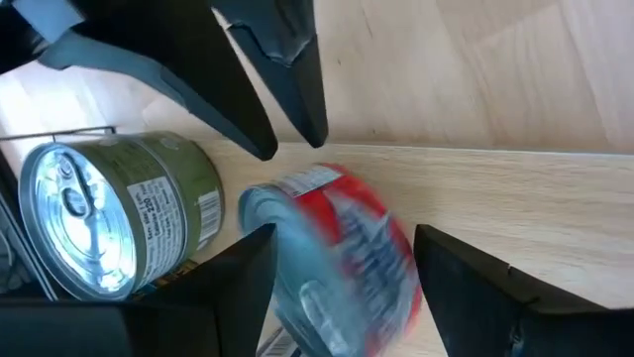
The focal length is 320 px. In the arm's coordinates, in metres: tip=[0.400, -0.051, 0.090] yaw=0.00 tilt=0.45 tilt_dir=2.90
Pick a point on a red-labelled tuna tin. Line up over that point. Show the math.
Red-labelled tuna tin: at (347, 291)
Spot straight below the gripper: (358, 228)
Error right in the image ~ 0.002 m
Error up in the image ~ -0.017 m
Image right, in the arm's axes = (cos(yaw), sin(yaw)) = (cos(0.00), sin(0.00)) = (1.000, 0.000)
Image up, in the arm's axes = (-sin(yaw), cos(yaw)) = (0.000, 1.000)
Move = error right * image right + error up * image up = 0.002 * (1.000, 0.000) + (-0.017) * (0.000, 1.000) = (0.002, -0.017) m
New position = tip + move = (0.400, -0.051) + (0.002, -0.017) = (0.402, -0.068) m
Length of the move = sqrt(0.002**2 + (-0.017)**2) = 0.017 m
Already lined up (within 0.02 m)? 0.017 < 0.02, so yes
